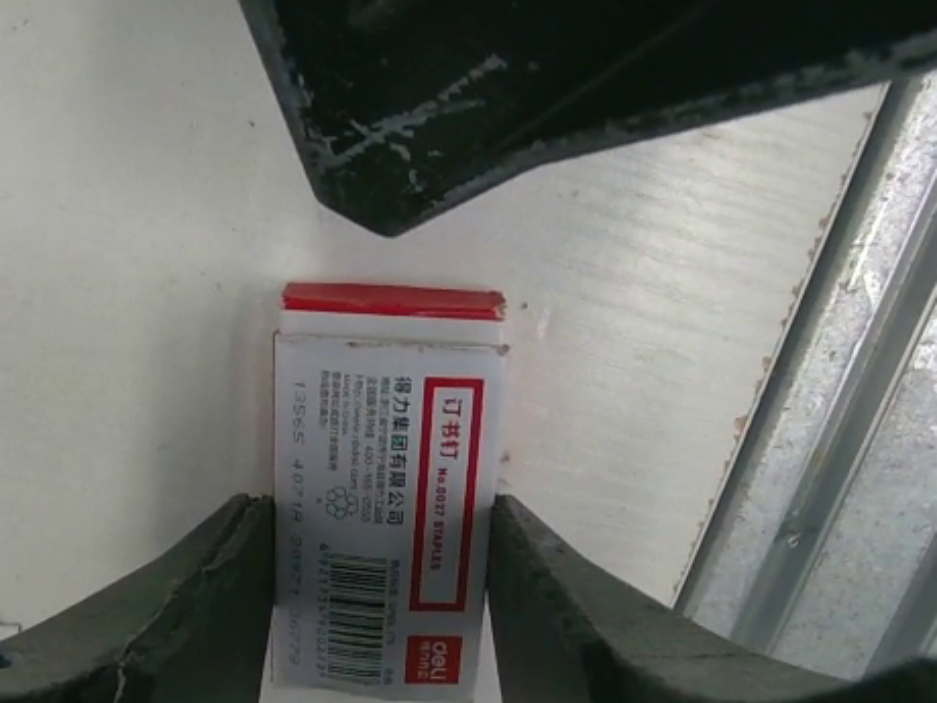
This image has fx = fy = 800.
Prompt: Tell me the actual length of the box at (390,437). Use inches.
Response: 3 in

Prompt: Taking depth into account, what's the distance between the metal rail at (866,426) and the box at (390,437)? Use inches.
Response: 4 in

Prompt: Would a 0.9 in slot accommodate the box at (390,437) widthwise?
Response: no

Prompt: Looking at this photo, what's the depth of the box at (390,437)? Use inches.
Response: 5 in

